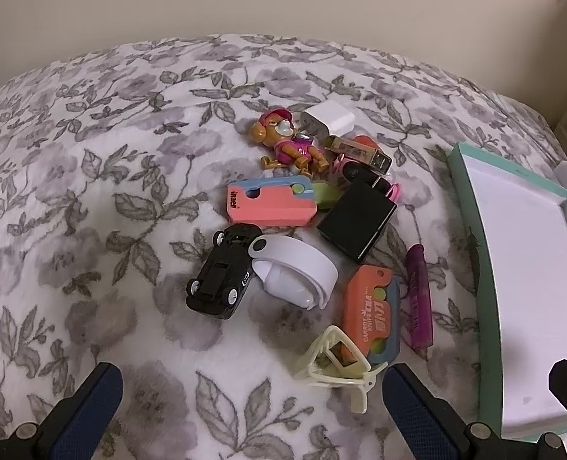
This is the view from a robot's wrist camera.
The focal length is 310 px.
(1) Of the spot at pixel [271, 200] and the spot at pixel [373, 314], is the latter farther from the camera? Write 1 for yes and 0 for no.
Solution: 0
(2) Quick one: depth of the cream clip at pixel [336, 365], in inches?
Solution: The image puts the cream clip at pixel [336, 365] at a depth of 6.9in.
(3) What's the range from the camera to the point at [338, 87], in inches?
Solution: In this image, the depth of the point at [338, 87] is roughly 14.7in.
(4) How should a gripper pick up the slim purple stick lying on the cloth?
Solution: Close the fingers across its narrow width near the middle, then lift it straight up.
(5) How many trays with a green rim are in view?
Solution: There is one tray with a green rim.
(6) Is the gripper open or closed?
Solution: Wide open
